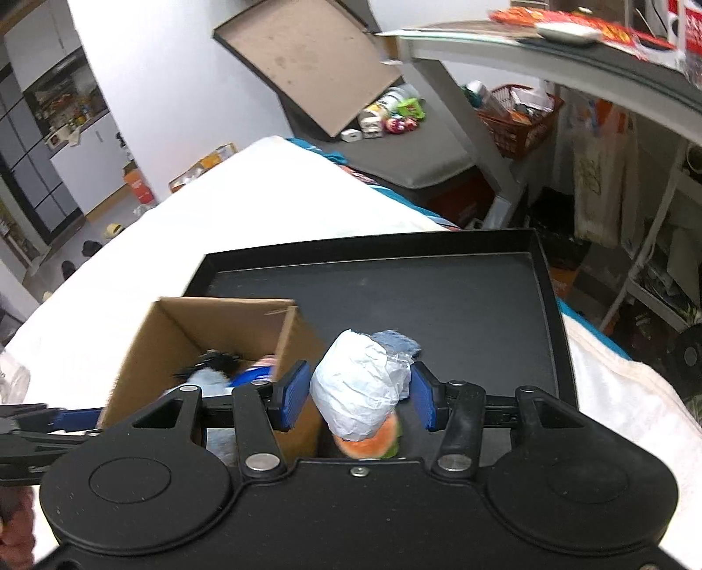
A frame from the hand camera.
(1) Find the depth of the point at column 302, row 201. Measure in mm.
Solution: approximately 503 mm
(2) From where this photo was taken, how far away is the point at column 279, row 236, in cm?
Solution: approximately 45.7 cm
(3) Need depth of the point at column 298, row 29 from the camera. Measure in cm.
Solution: approximately 63.3 cm
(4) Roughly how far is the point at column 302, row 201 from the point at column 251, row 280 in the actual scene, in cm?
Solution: approximately 17.1 cm
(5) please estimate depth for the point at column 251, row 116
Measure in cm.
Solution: approximately 145.6 cm
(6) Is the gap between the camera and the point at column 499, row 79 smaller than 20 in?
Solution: no
